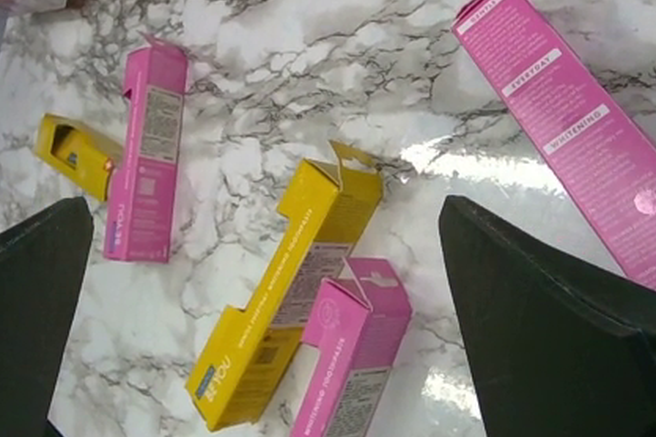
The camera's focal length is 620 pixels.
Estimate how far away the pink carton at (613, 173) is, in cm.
21.1
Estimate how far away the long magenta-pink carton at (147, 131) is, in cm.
45.8
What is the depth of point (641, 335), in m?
0.07
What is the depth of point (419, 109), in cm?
32.4
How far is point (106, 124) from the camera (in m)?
0.56
